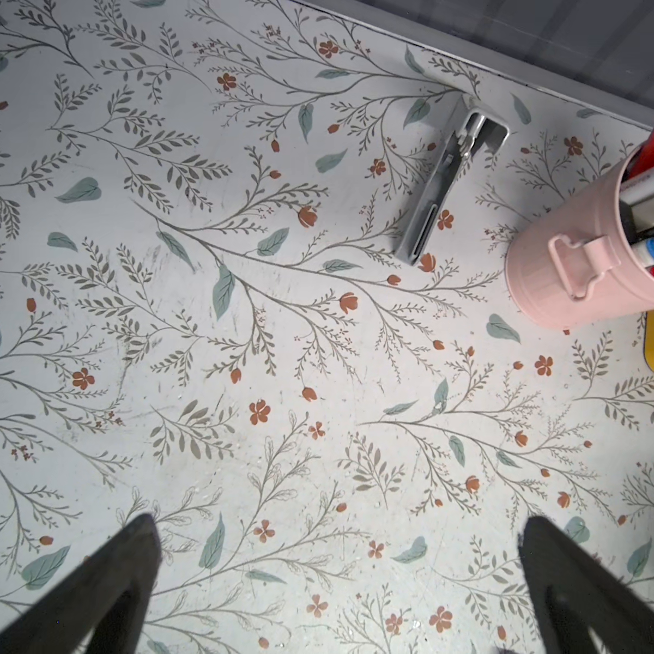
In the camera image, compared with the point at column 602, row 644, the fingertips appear higher.
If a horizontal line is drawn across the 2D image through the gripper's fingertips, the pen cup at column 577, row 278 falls above it.
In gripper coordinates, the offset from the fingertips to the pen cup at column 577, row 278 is 15.2 cm right, 0.7 cm up and 16.3 cm forward.
